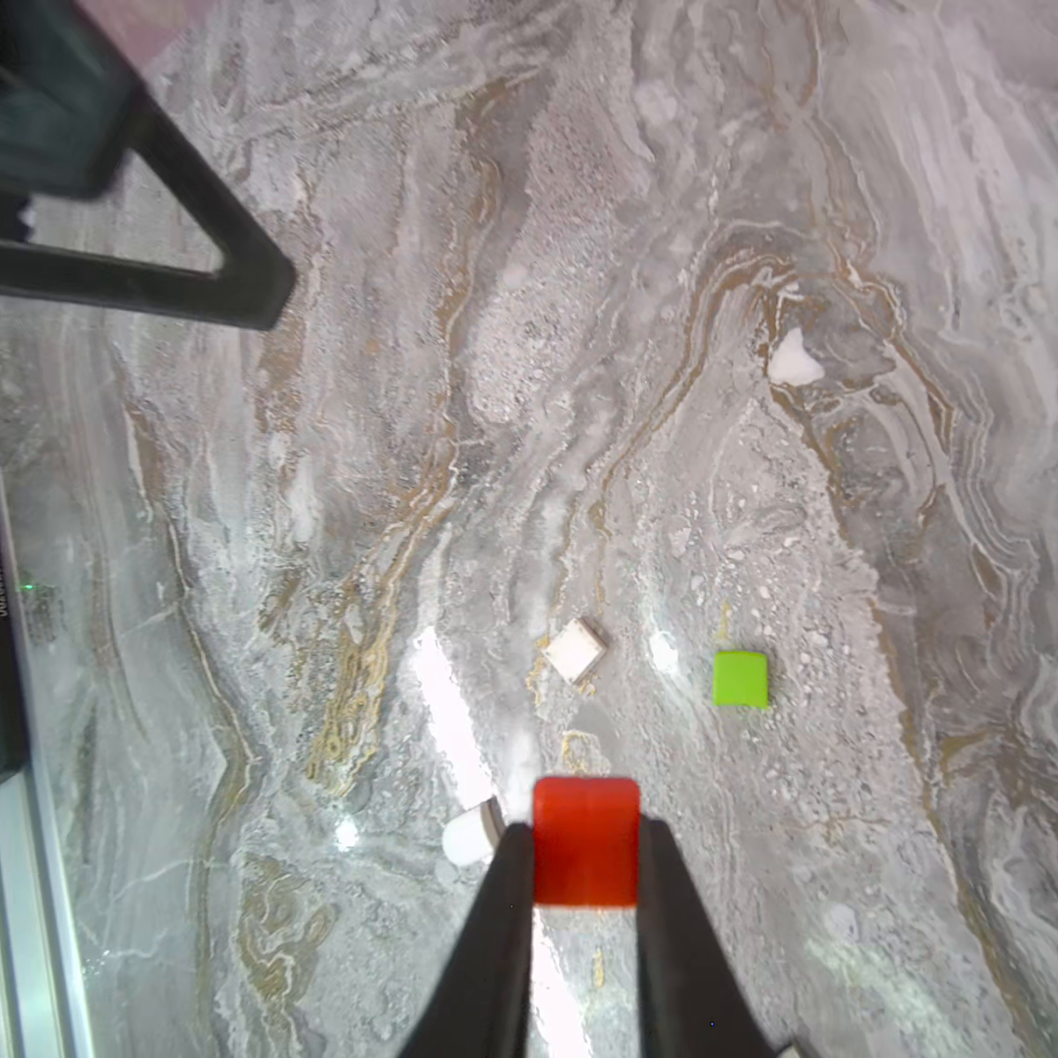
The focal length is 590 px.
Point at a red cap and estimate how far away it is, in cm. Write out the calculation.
Pixel: (585, 830)
Endpoints: (534, 843), (637, 843)
Size in pixels = 637 − 534 = 103 px
Real size ≈ 1.6 cm
Distance from the camera = focal length × real size ÷ size in pixels = 590 × 1.6 ÷ 103 = 9.2 cm
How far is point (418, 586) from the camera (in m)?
0.251
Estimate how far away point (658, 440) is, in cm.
23.2
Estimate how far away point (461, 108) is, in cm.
29.0
